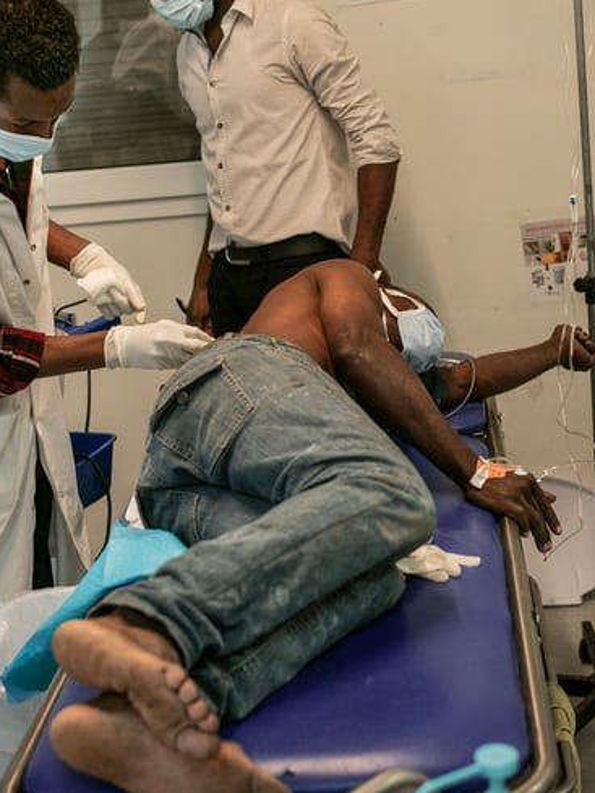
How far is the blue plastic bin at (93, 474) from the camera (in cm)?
251.6
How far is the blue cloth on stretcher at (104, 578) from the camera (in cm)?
163.2
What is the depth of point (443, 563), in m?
1.773
